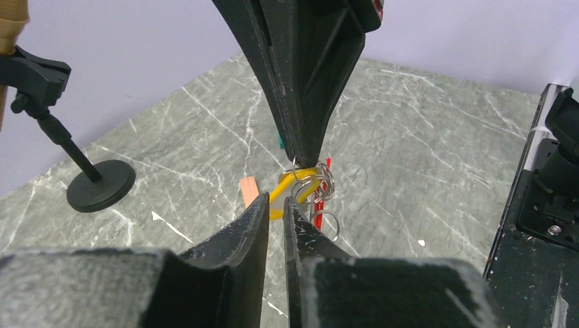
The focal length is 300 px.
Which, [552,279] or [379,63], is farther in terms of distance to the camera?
[379,63]

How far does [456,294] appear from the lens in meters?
0.031

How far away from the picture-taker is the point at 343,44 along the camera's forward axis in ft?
0.527

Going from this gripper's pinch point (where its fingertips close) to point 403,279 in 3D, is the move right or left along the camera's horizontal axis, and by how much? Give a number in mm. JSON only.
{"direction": "right", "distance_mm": 19}

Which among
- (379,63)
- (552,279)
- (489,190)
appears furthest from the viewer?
(379,63)

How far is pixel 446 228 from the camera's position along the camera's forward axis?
0.390 metres

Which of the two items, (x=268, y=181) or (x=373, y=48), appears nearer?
(x=268, y=181)

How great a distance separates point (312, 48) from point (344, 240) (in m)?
0.305

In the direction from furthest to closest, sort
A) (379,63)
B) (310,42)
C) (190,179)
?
1. (379,63)
2. (190,179)
3. (310,42)

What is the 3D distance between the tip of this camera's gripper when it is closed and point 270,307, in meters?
0.245

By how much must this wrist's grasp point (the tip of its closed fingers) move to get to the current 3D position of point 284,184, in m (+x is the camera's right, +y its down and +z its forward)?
(0.004, -0.007, 0.009)

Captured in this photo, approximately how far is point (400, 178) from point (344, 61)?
13.42 inches

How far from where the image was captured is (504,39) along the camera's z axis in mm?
577

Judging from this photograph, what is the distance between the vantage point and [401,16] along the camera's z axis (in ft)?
2.164

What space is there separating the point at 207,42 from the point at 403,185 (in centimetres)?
59.9

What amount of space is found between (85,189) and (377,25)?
0.527 m

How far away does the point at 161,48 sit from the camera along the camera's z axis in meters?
0.664

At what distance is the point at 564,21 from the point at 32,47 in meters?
0.914

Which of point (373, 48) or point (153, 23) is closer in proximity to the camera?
point (153, 23)

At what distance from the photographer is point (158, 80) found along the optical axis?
0.688 meters

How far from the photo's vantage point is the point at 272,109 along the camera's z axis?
0.146 meters

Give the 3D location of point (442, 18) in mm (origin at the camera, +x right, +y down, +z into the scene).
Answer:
(324, -312, 617)

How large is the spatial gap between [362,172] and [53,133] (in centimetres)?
46.2

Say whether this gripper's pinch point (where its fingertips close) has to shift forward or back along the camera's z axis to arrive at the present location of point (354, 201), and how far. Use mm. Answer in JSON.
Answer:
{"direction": "forward", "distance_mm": 289}

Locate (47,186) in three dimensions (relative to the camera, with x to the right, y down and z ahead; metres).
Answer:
(-0.442, 0.037, 0.534)

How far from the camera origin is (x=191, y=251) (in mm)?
79

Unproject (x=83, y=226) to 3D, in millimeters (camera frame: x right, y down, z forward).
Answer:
(-323, 95, 459)
